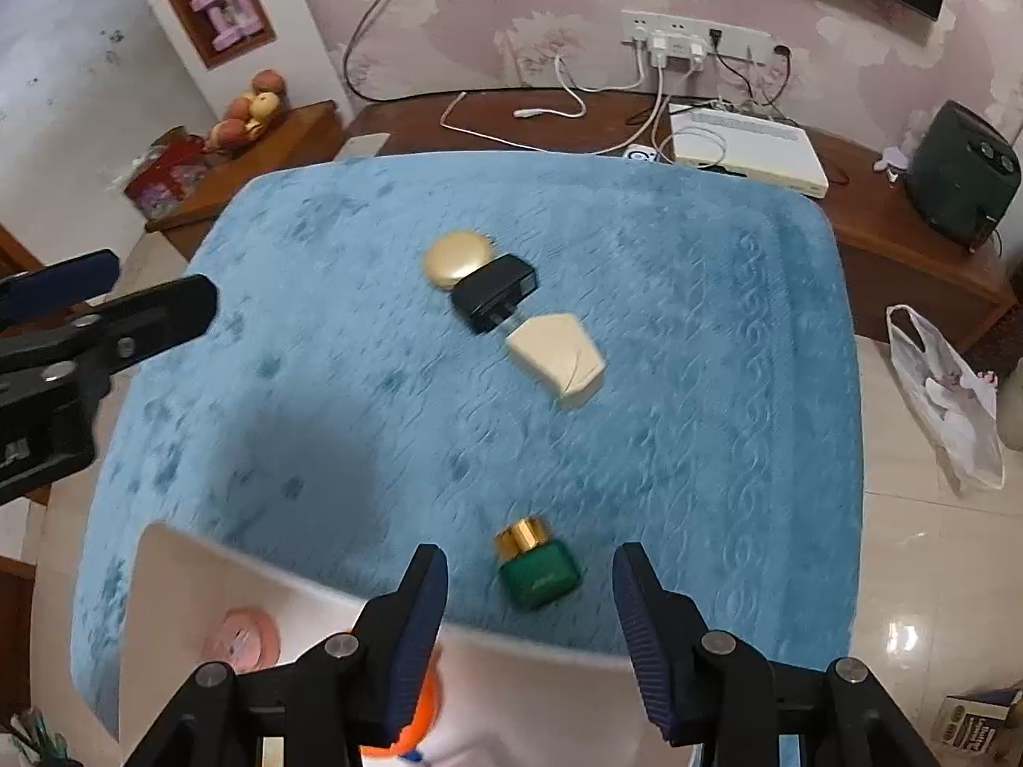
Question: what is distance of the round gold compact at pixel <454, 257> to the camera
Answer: Roughly 318 millimeters

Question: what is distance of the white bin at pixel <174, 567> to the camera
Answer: Roughly 223 millimeters

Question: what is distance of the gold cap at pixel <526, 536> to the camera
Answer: Roughly 234 millimeters

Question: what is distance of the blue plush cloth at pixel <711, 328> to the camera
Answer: Roughly 290 millimeters

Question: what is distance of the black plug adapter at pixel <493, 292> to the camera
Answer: Roughly 294 millimeters

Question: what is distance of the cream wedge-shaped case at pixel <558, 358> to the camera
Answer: Roughly 270 millimeters

